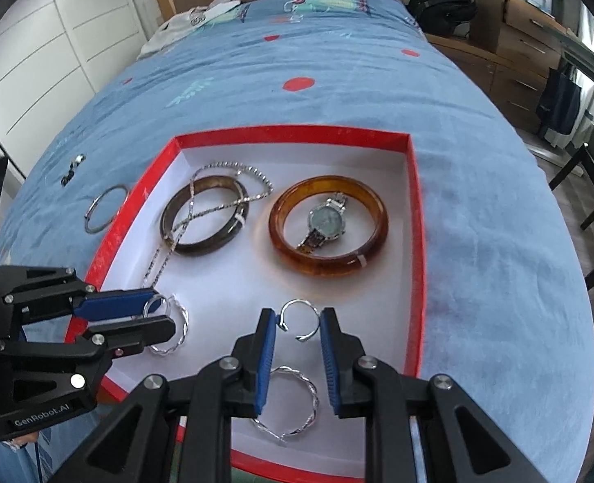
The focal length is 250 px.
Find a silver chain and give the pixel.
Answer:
(227, 175)

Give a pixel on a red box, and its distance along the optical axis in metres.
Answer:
(418, 261), 0.109 metres

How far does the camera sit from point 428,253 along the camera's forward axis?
140mm

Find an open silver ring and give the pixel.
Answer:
[299,320]

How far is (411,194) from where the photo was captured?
137mm

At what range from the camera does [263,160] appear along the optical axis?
20.3cm

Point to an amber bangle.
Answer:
[328,225]

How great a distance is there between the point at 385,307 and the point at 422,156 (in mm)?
134

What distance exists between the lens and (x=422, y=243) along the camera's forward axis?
0.106m

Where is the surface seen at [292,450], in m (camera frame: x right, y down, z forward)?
(-0.003, 0.106, 0.095)

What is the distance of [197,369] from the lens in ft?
0.415

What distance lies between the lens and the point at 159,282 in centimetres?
16.2

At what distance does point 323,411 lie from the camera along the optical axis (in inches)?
4.15

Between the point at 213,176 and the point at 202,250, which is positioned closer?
the point at 202,250

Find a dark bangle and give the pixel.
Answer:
[203, 216]

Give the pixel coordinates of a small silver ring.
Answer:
[156, 304]

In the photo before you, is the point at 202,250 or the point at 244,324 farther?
the point at 202,250

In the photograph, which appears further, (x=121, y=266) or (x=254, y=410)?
(x=121, y=266)

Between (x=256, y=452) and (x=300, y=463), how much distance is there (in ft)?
0.078

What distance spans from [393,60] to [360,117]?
0.257 metres

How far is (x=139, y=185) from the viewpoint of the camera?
174 millimetres

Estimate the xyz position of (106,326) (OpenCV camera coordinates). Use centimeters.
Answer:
(-9.9, 4.3, 9.7)

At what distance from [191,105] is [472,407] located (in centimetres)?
42.1
